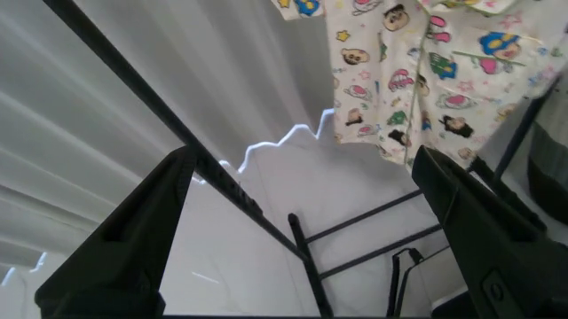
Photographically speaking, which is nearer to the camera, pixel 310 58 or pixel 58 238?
pixel 310 58

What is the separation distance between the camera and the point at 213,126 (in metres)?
1.25

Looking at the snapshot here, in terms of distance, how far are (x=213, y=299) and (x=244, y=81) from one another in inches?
34.14

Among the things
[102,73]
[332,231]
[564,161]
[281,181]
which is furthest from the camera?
[281,181]

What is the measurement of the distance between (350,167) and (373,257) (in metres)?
0.39

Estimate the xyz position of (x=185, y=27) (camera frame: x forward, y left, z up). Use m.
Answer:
(0.900, 0.303, 0.423)

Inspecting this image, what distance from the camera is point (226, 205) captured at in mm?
1348

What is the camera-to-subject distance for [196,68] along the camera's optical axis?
103.1cm

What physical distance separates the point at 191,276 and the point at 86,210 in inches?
23.12

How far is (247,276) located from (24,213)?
993 millimetres

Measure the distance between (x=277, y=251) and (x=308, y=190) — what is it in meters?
0.29

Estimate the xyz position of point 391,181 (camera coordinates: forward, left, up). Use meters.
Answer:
(1.150, -0.437, -0.080)

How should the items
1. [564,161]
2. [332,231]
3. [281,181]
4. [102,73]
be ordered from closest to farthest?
1. [564,161]
2. [102,73]
3. [332,231]
4. [281,181]

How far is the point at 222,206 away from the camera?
1.35m

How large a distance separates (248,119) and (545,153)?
1.02 meters

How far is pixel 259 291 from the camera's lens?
3.565 ft

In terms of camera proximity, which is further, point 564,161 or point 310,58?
point 310,58

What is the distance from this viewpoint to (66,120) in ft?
3.21

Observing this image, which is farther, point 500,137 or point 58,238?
point 58,238

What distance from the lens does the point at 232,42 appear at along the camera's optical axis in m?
0.98

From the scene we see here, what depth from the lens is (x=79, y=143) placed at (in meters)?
1.06

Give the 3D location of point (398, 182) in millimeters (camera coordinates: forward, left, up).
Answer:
(1139, -458, -83)

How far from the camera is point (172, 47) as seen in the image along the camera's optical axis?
3.084 feet
